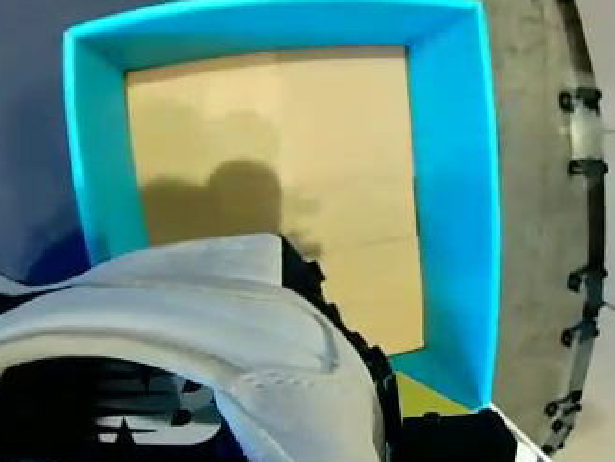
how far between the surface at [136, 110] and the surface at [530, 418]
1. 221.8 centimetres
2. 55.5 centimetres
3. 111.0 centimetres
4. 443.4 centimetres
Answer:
1. 221.8 centimetres
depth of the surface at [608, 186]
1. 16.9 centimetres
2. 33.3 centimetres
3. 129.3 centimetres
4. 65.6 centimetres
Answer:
3. 129.3 centimetres
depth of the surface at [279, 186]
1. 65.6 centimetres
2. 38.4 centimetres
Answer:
2. 38.4 centimetres
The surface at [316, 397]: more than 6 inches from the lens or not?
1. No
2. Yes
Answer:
1. No
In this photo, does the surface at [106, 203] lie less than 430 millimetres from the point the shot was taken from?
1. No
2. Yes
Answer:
2. Yes
